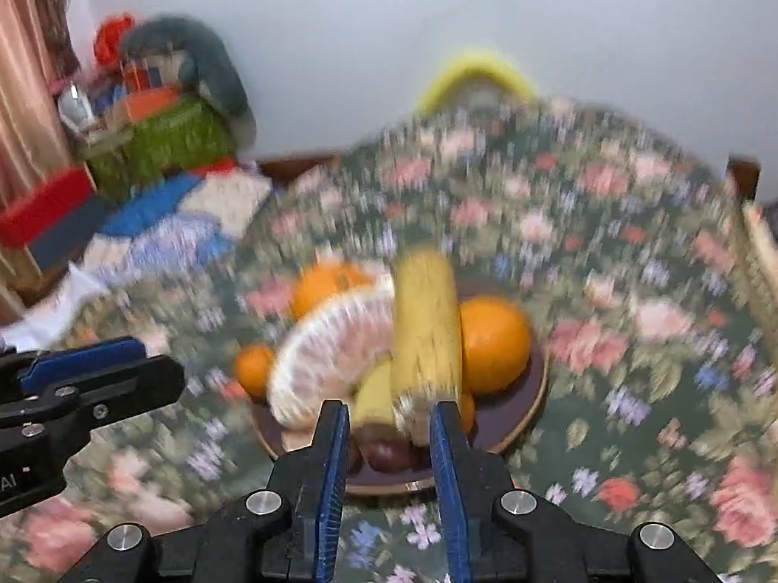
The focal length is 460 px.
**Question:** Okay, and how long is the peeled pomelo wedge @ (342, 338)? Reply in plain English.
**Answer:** I'd say 10.8cm.

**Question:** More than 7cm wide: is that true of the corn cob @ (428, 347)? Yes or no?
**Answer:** No.

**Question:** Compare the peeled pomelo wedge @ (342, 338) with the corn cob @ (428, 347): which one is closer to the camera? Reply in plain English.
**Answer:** The closer one is the corn cob.

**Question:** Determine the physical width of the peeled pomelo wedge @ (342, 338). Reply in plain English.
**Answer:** Maybe 5.1cm.

